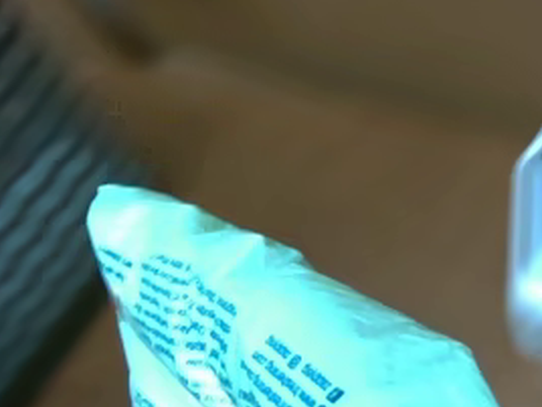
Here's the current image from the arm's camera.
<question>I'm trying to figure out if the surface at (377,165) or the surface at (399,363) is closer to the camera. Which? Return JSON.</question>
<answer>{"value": "surface at (399,363)"}</answer>
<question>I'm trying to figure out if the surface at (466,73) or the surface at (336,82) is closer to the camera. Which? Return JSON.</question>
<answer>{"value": "surface at (466,73)"}</answer>
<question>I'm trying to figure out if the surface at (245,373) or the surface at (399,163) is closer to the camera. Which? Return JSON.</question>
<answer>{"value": "surface at (245,373)"}</answer>
